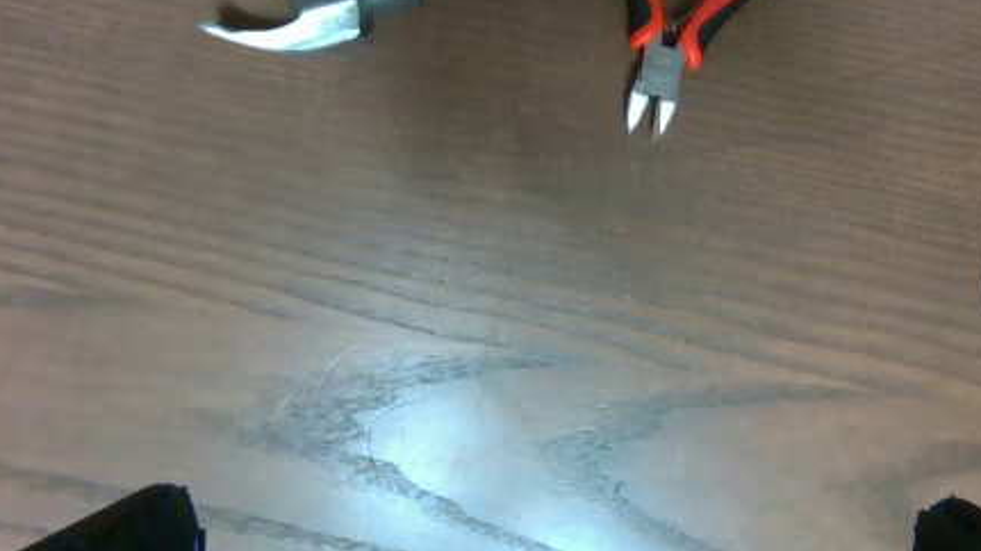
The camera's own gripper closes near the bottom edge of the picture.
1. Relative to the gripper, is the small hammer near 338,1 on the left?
yes
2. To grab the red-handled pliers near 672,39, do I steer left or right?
right
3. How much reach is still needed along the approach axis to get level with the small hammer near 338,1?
16 cm
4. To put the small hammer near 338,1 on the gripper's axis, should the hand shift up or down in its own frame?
up
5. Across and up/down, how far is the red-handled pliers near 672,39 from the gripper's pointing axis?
3 cm to the right and 4 cm up
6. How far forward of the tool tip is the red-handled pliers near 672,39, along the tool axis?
17 cm
